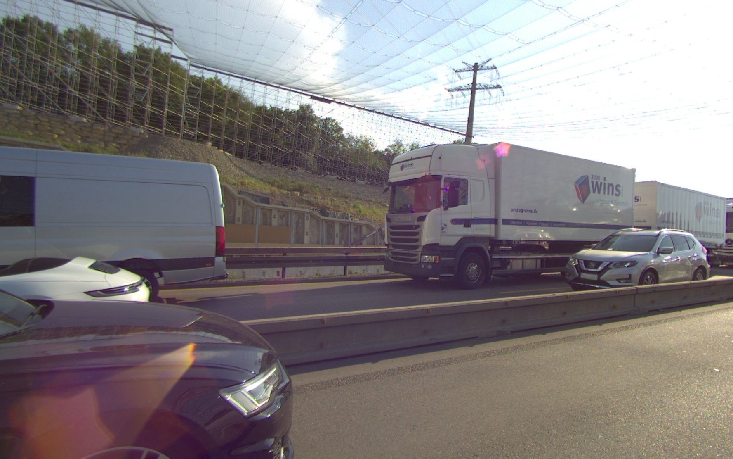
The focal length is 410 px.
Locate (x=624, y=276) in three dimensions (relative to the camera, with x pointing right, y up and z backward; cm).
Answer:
(609, -106, -945)

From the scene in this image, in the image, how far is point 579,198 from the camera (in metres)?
13.5

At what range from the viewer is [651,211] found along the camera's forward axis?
16.2 meters

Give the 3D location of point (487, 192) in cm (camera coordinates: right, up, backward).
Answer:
(338, 100, -1125)

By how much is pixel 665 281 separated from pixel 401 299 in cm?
580

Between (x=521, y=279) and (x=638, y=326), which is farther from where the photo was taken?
(x=521, y=279)

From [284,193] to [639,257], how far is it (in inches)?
2378

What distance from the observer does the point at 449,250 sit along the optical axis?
1058 centimetres

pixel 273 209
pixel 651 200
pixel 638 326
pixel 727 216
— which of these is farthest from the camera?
pixel 273 209

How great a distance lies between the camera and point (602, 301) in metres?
7.52

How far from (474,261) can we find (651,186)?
10.4 metres

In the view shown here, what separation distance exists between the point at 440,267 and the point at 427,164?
256cm

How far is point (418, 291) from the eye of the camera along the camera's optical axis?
9777 millimetres

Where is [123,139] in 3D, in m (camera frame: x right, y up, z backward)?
(-36.57, 13.06, -61.92)

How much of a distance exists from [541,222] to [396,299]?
20.8 ft

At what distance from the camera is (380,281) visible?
11.3 m

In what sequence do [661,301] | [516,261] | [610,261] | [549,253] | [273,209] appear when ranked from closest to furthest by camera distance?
[661,301] < [610,261] < [516,261] < [549,253] < [273,209]

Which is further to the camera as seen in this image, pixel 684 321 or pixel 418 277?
pixel 418 277

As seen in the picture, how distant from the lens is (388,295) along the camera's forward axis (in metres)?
8.99

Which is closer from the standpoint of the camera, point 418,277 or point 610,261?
point 610,261

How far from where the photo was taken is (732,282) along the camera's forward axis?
10789mm

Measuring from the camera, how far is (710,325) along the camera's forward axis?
22.0ft

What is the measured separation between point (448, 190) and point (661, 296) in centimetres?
516
